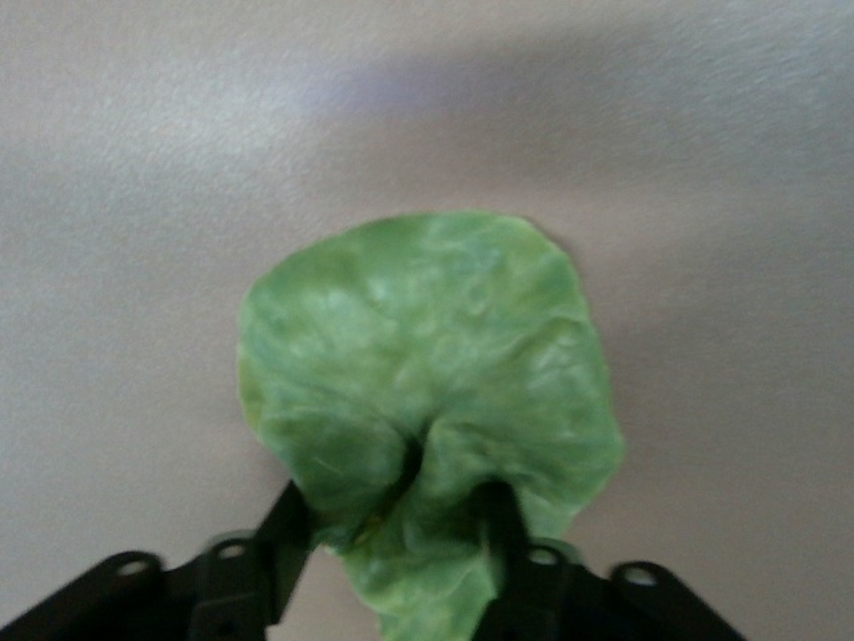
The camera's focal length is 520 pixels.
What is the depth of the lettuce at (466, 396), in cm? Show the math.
True span: about 8.5 cm
Opposite edges: (303, 490), (591, 325)
Apparent span = sqrt((591 - 303)^2 + (490 - 325)^2) = 332 px
Distance = focal length * true span / apparent span = 520 * 8.5 / 332 = 13.3 cm
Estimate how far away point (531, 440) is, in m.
0.13
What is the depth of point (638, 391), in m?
0.14
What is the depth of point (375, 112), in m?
0.12
